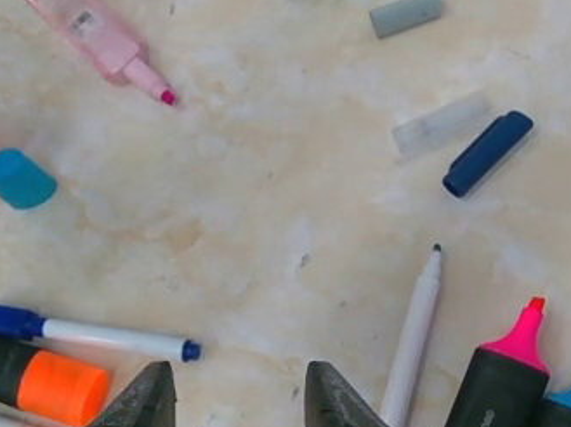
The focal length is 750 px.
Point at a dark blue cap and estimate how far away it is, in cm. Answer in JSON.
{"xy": [507, 129], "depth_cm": 30.3}
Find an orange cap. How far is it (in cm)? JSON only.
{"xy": [63, 384], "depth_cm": 31.1}
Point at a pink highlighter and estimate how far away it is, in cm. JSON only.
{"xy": [78, 16], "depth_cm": 37.7}
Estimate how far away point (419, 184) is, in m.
0.316
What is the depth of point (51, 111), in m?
0.381
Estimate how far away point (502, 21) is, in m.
0.331
